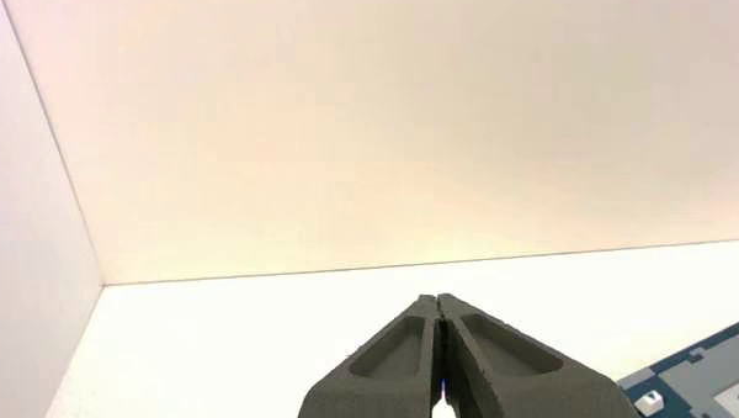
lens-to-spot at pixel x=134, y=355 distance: 22.9 inches.
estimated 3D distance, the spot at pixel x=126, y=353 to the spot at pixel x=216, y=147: 9.6 inches.
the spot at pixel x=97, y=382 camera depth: 21.8 inches.
